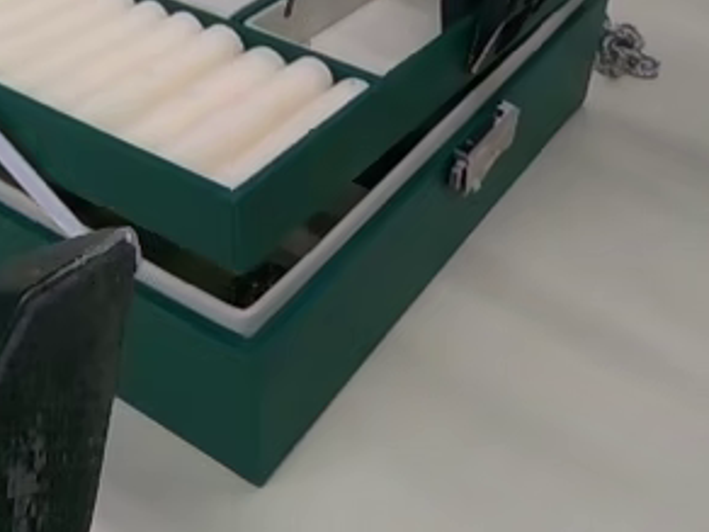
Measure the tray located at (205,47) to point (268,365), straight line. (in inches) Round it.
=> 4
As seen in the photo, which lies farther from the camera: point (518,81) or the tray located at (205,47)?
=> point (518,81)
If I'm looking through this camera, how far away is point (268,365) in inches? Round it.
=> 9
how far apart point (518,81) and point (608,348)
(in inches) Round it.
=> 4
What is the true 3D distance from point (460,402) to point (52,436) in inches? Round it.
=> 9
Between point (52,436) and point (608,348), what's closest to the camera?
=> point (52,436)
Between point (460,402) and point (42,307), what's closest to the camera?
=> point (42,307)
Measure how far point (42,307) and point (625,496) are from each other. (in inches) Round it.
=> 9
